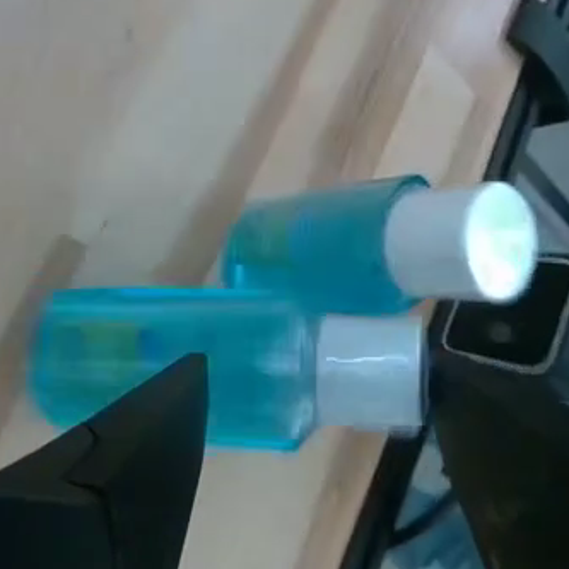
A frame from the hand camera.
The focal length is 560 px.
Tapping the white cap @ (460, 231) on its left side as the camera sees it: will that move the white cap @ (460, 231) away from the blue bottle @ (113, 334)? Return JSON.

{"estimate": "yes"}

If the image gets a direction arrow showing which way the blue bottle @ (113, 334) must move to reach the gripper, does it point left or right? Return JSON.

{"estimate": "right"}

